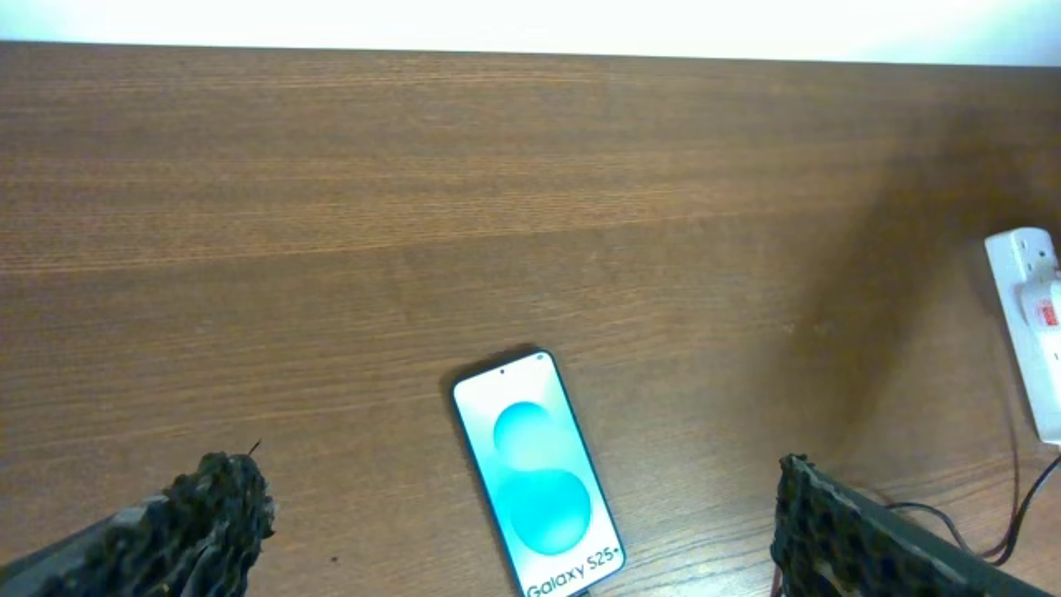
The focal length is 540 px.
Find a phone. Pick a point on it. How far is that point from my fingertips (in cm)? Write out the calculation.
Where the fingertips would meet: at (526, 489), depth ~ 9.5 cm
Phone: at (554, 521), depth ~ 35.4 cm
Forward = object depth - fingertip depth = 35.4 - 9.5 = 25.9 cm
Right of the fingertips ~ 1.6 cm
Down from the fingertips ~ 11.3 cm
Total distance = sqrt(forward**2 + right**2 + down**2) = sqrt(25.9**2 + 1.6**2 + 11.3**2) = 28.3 cm
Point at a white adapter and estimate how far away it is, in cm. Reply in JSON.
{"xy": [1022, 256], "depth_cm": 51.7}
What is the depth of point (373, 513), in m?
0.333
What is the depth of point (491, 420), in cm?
35.6
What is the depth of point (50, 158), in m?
0.320
